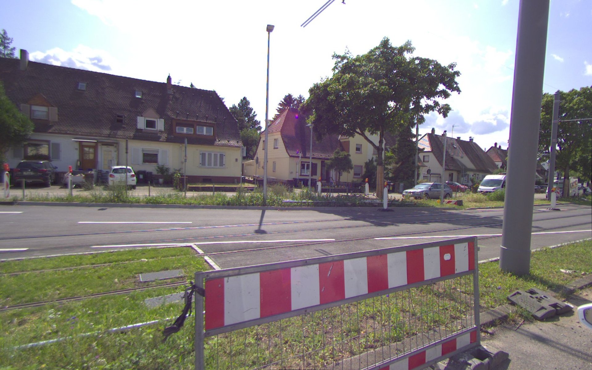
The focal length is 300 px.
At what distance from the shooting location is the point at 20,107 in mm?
22405

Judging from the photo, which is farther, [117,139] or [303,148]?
[303,148]

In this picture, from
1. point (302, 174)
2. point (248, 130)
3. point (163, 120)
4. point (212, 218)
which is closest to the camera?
point (212, 218)

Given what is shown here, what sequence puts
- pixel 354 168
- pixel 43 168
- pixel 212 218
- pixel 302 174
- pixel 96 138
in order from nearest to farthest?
pixel 212 218 < pixel 43 168 < pixel 96 138 < pixel 302 174 < pixel 354 168

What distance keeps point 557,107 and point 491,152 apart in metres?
37.5

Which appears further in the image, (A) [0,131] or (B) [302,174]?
(B) [302,174]

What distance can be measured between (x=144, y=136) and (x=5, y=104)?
8.51 m

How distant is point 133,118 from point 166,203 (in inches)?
659

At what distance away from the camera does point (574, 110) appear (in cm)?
3221

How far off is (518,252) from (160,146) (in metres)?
26.9

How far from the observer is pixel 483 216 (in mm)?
14082

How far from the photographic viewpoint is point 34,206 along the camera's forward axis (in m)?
11.4

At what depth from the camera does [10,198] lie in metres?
12.3

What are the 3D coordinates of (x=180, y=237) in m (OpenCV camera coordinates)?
(-2.82, 1.16, 7.28)

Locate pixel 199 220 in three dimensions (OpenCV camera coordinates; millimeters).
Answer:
(-3197, 1056, 9880)

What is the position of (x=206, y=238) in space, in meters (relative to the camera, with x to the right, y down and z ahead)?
(-2.20, 1.18, 7.31)

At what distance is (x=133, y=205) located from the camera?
12.9m

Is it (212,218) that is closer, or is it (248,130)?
(212,218)

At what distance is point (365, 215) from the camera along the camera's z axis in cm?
1275

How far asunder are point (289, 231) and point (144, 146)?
22088 mm

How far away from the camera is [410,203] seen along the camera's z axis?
17602mm

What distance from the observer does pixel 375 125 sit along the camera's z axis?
20.8m

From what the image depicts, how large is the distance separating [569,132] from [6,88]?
5312cm
